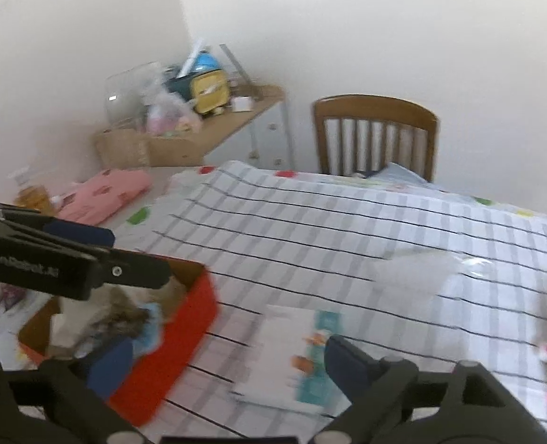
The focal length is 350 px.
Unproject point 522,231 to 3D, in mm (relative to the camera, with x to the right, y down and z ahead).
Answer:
(409, 3, 467)

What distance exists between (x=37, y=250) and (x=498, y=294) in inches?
18.32

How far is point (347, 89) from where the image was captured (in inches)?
46.86

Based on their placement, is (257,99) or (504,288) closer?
(504,288)

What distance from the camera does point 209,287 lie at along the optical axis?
0.379 metres

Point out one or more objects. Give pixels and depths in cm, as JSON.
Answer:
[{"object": "red box", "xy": [186, 328], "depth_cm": 34.0}]

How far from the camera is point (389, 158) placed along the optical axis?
1.196 metres

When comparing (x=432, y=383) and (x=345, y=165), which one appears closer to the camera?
(x=432, y=383)

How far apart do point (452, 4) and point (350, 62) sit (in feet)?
1.457

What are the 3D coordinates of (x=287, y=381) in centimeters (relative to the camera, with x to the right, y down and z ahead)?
(1.5, 14.2, 29.3)

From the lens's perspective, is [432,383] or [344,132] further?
[344,132]

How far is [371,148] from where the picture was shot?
120.8cm

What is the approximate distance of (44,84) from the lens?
72.5 cm

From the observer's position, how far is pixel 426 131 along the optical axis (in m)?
1.019

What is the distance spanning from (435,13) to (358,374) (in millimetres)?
1222

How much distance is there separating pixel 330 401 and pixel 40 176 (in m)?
0.852

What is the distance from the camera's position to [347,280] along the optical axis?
43.1cm

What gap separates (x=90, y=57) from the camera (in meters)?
0.847
